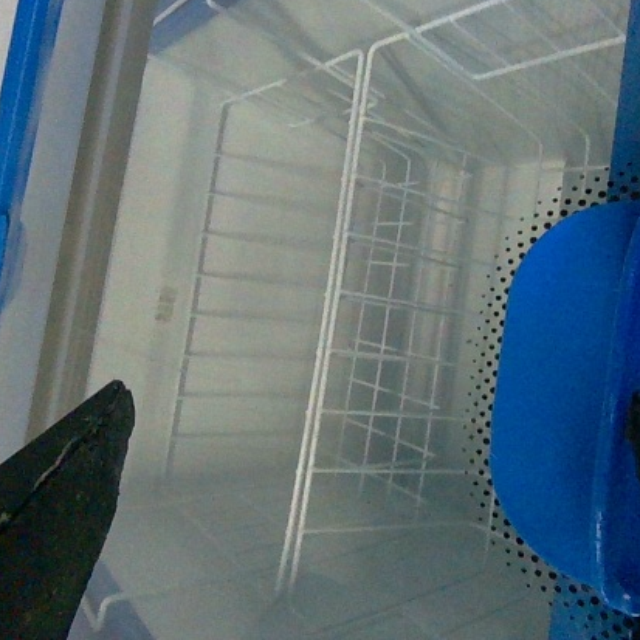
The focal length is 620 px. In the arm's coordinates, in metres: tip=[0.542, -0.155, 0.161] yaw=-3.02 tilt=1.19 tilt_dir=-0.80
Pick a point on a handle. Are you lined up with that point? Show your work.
Handle: at (586, 423)
Where the gripper would land if lowered straight down: (525, 420)
Error right in the image ≈ 0.014 m
Error up in the image ≈ -0.002 m
Image right, in the arm's axes = (cos(yaw), sin(yaw)) = (cos(-3.02), sin(-3.02)) = (-0.993, -0.121)
Image up, in the arm's axes = (-sin(yaw), cos(yaw)) = (0.121, -0.993)
Move = error right × image right + error up × image up = 0.014 × (-0.993, -0.121) + (-0.002) × (0.121, -0.993) = (-0.014, 0.000) m
Target = tip + move = (0.542, -0.155) + (-0.014, 0.000) = (0.528, -0.155) m
Length of the move = √((-0.014)² + 0.000²) = 0.014 m
Lined up (within 0.02 m)? 0.014 < 0.02, so yes
